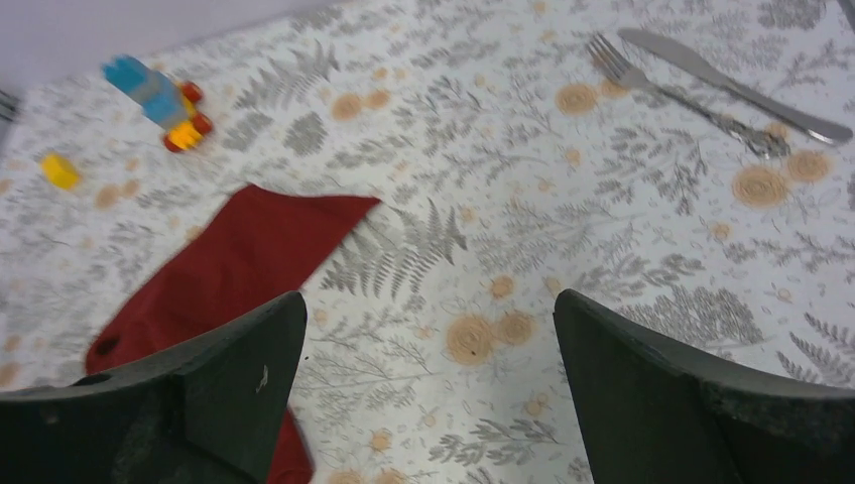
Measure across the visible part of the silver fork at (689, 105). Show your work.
Physical span ≈ 20.7 cm
Endpoints: (587, 47), (778, 156)
Span in pixels = √((778 - 587)² + (156 - 47)²) = 220 px
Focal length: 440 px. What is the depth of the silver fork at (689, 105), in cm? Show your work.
Distance = focal length × physical span / span in pixels = 440 × 20.7 / 220 = 41.4 cm
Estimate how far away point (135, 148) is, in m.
0.601
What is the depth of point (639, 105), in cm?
42.1
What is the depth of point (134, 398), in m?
0.065
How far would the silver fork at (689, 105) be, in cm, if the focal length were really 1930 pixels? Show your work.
Distance = focal length × physical span / span in pixels = 1930 × 20.7 / 220 = 181.6 cm
